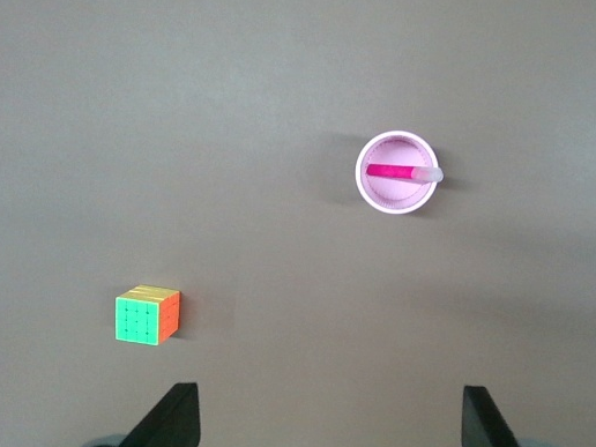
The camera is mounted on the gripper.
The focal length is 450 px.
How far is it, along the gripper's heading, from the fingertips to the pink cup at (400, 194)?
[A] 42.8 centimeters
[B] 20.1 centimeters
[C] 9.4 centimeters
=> [A] 42.8 centimeters
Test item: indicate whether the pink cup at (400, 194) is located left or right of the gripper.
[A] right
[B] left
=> [A] right
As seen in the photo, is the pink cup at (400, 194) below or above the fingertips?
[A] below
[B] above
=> [B] above
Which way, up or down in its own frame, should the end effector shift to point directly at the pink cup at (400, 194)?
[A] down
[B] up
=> [B] up
